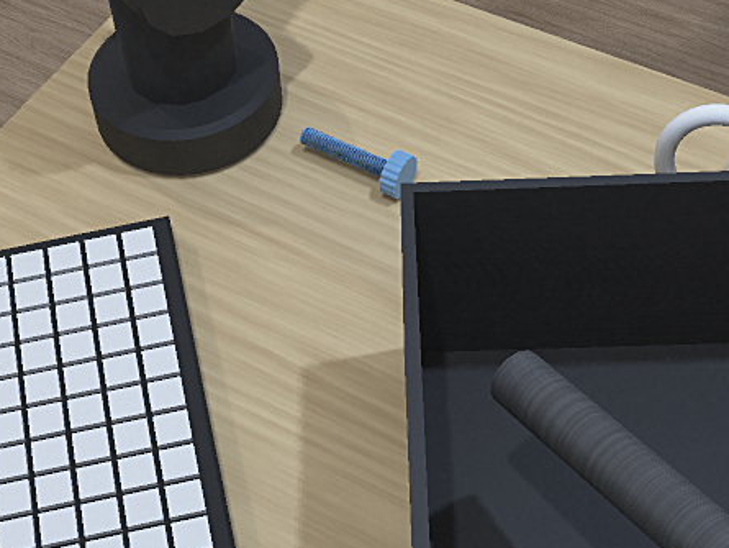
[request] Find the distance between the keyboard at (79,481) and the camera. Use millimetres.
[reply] approx. 641 millimetres
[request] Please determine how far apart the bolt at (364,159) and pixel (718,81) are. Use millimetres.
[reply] approx. 1344 millimetres
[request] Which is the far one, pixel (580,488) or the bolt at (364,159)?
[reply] the bolt at (364,159)
